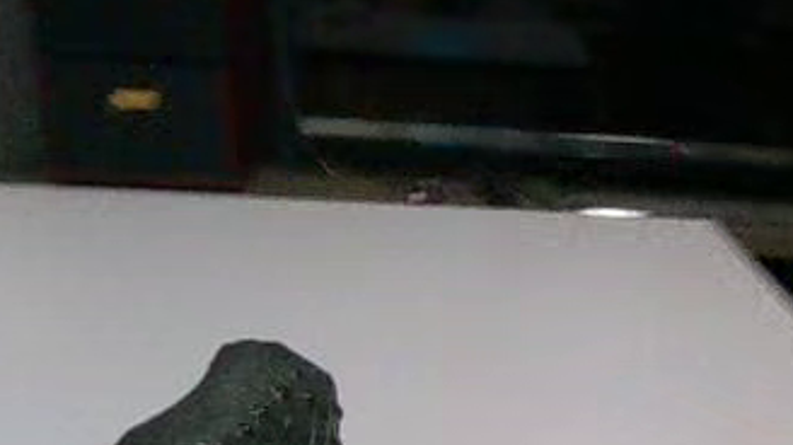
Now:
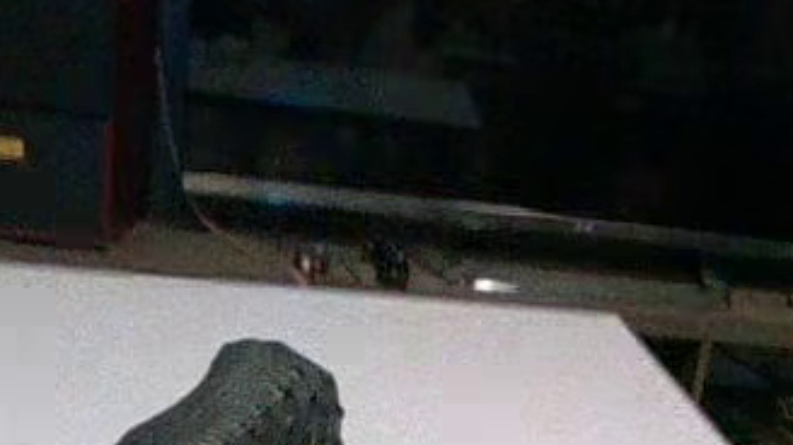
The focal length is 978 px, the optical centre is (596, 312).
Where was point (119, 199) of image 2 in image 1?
[245, 144]
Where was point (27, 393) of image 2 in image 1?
[145, 293]
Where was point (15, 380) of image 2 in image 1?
[135, 284]
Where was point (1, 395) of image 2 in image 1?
[121, 295]
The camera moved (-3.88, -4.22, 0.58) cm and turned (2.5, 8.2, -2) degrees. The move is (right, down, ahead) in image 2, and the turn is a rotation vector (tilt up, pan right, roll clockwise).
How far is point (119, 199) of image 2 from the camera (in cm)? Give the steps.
Match in image 1: (245, 144)
Lens distortion: small
With the camera's turn undone = (245, 144) rotated by (-2.5, -8.2, 2) degrees = (86, 163)
Parallax in y = 163 - 199 = -36 px
Pixels from centre = 163 - 312 = -149 px
Depth = (focal length * move down - pixels from centre * move ahead) / parallax = (978 * (-4.22) - (-149) * 0.58) / (-36) = (-4127.16 - (-86.42)) / (-36) = -4040.74 / (-36) = 112.2 cm
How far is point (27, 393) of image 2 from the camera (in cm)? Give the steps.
Match in image 1: (145, 293)
Lens distortion: small
With the camera's turn undone = (145, 293) rotated by (-2.5, -8.2, 2) degrees = (-38, 316)
Parallax in y = 316 - 393 = -77 px
Pixels from centre = 316 - 312 = 4 px
Depth = (focal length * move down - pixels from centre * move ahead) / parallax = (978 * (-4.22) - 4 * 0.58) / (-77) = (-4127.16 - 2.32) / (-77) = -4129.48 / (-77) = 53.6 cm
